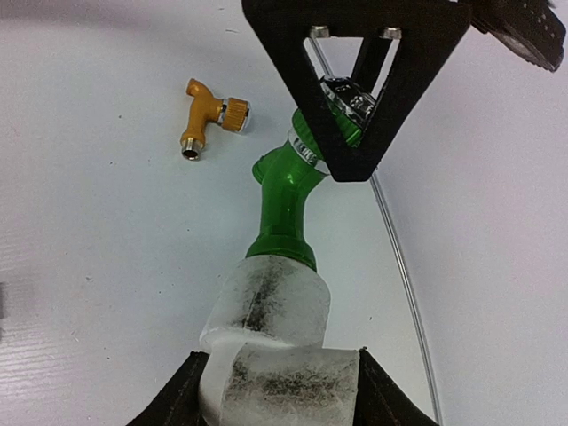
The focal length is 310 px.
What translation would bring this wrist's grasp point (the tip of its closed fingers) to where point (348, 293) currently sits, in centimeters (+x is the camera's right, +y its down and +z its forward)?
(9.0, 5.3, 28.7)

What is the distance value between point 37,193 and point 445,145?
1.742ft

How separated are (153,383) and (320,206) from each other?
293mm

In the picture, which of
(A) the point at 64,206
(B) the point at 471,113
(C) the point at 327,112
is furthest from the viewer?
(B) the point at 471,113

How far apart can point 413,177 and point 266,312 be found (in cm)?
46.6

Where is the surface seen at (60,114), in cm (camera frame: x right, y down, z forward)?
(-22.6, -10.4, 25.3)

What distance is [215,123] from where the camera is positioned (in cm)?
35.7

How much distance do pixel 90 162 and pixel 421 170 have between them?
1.532 feet

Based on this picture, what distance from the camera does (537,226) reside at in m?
0.315

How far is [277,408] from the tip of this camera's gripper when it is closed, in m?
0.035

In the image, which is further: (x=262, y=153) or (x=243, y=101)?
(x=262, y=153)

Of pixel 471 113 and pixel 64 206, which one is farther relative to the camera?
pixel 471 113

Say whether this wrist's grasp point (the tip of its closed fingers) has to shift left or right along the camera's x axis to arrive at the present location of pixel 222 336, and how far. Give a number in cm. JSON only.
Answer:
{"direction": "left", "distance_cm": 1.8}

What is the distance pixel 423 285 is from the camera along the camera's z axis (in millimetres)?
474

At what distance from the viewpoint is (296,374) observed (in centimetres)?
6.4

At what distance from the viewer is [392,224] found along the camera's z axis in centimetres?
50.6

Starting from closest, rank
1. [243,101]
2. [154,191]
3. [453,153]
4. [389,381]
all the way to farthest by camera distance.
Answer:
1. [389,381]
2. [154,191]
3. [243,101]
4. [453,153]

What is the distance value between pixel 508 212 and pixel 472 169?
0.281 feet

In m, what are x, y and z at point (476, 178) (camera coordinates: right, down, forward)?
(0.296, -0.051, 0.388)

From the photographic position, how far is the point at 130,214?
26.8cm

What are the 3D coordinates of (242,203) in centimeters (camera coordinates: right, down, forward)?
(-3.9, -1.1, 34.1)

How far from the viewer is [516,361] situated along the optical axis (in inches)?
13.14

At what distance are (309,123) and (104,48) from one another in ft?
1.147

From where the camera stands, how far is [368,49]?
126mm

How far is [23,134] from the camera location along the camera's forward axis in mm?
224

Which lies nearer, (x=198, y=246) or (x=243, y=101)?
(x=198, y=246)

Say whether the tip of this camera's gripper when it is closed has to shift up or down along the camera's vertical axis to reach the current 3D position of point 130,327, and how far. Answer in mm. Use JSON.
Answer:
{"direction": "down", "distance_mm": 48}
